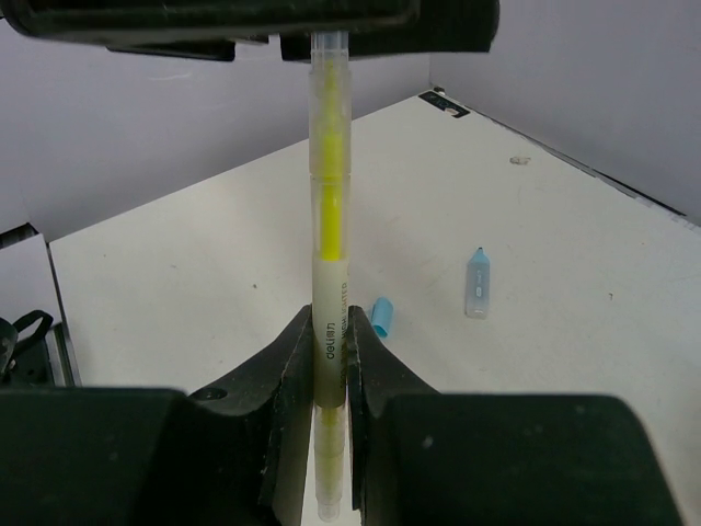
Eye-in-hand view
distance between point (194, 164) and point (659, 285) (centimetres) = 67.1
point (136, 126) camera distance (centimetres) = 61.5
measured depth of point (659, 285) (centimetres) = 48.0
